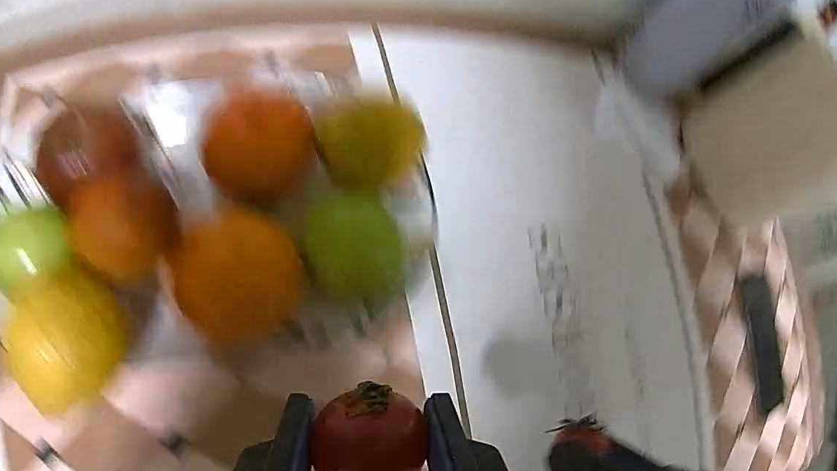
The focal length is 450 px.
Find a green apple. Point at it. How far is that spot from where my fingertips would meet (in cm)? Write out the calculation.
Where the fingertips would meet: at (364, 404), depth ≈ 13.1 cm
Green apple: at (356, 250), depth ≈ 21.0 cm
Ahead = object depth - fingertip depth = 21.0 - 13.1 = 7.9 cm
Right of the fingertips ≈ -0.4 cm
Down from the fingertips ≈ -5.2 cm
Straight-line distance = √(ahead² + right² + down²) = √(7.9² + (-0.4)² + (-5.2)²) = 9.5 cm
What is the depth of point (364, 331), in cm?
25.8
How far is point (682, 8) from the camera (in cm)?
27.2
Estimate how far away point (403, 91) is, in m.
0.30
